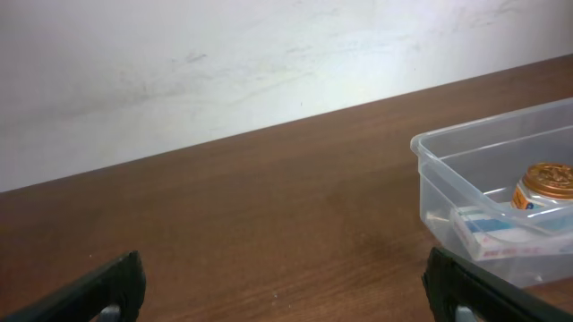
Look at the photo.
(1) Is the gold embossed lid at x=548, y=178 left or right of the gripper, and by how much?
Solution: Around 21.8cm right.
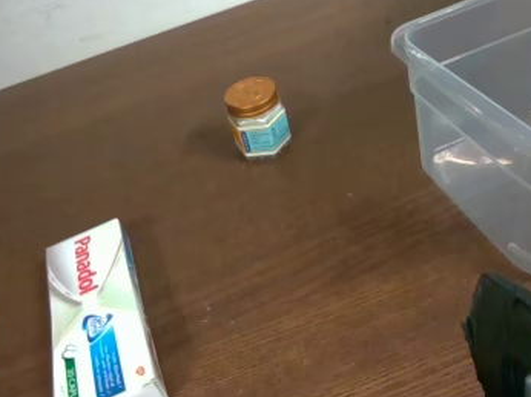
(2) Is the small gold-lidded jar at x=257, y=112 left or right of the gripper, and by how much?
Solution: Around 1.7cm right.
